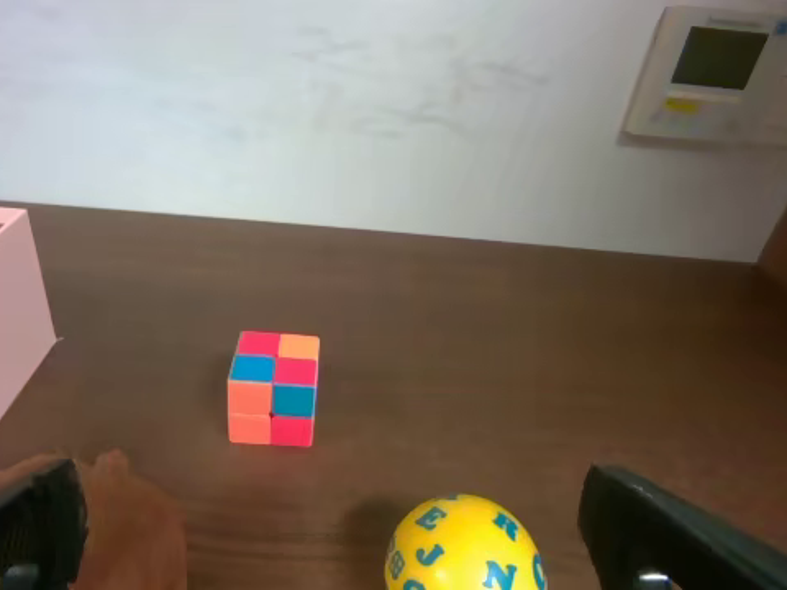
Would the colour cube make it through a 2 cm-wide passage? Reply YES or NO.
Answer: NO.
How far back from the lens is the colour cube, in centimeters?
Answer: Approx. 30.6 cm.
